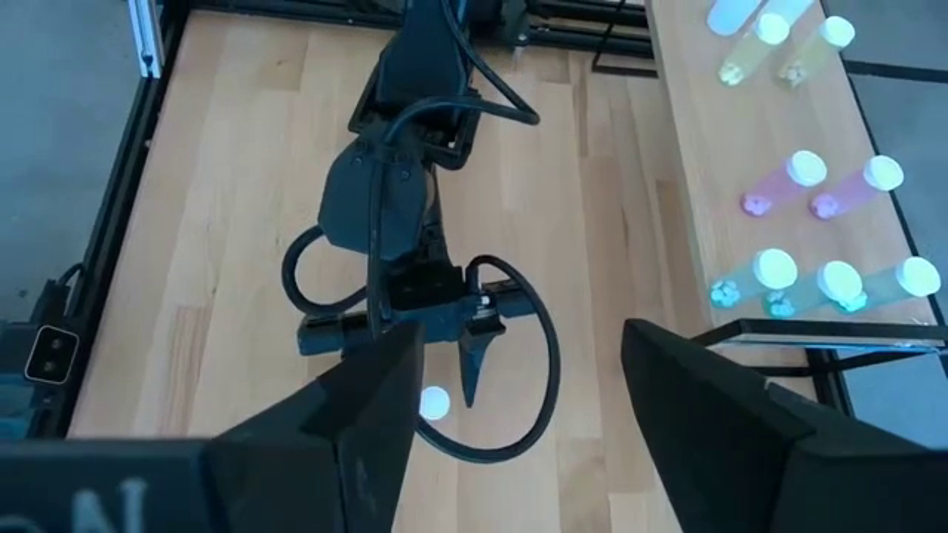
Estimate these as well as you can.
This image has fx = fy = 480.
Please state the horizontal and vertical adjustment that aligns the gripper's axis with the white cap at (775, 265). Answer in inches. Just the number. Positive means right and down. (7.4, 2.2)
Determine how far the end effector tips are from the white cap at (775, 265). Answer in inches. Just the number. 11.0
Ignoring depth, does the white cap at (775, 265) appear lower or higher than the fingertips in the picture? higher
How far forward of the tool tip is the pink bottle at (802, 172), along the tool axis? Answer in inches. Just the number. 9.9
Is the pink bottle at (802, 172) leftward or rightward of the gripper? right
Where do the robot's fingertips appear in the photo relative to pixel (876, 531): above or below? above
